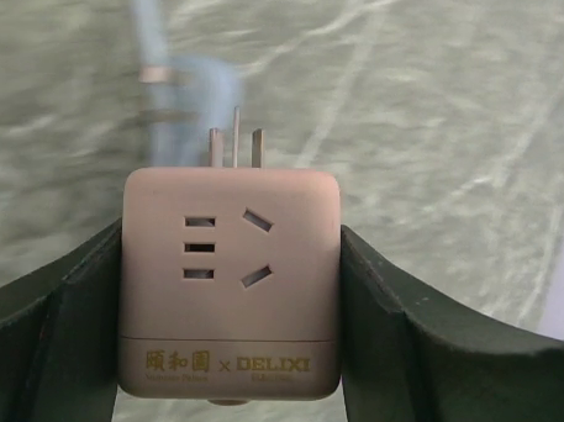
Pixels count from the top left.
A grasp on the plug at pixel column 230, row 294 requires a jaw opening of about 0.053 metres.
